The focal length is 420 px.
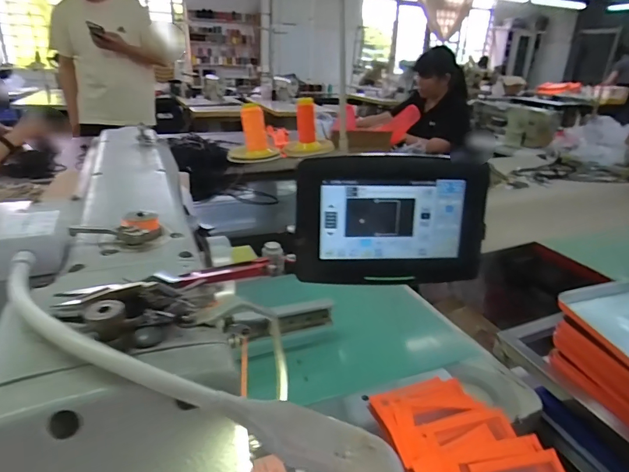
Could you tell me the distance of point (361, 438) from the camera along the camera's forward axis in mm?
227

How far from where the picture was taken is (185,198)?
111.7cm

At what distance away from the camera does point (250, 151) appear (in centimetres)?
93.5

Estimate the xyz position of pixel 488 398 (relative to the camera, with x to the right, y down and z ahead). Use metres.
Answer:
(0.282, 0.264, 0.678)

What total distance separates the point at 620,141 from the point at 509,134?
1.871ft

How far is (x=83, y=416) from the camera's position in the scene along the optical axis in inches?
6.84

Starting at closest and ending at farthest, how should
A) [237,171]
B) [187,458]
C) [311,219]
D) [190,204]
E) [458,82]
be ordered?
[187,458], [311,219], [190,204], [237,171], [458,82]

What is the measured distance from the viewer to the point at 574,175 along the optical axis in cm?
191.1

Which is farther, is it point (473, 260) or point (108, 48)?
point (108, 48)

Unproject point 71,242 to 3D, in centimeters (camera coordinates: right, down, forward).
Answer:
(-17.8, 0.4, 30.6)

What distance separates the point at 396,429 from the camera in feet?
1.50

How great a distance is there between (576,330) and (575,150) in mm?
1554

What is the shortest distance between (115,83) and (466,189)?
2.10 meters

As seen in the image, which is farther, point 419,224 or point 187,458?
point 419,224

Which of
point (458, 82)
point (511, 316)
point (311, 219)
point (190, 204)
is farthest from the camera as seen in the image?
point (458, 82)

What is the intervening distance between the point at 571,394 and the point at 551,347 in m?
0.10

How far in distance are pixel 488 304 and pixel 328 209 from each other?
1036mm

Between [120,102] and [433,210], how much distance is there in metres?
2.08

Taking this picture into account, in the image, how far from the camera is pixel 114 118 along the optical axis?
210.8 centimetres

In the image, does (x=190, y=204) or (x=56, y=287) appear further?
(x=190, y=204)

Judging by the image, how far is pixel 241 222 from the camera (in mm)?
1188

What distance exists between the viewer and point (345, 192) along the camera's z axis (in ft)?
1.42

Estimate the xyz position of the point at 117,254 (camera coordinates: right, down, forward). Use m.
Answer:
(-0.138, 0.013, 0.293)
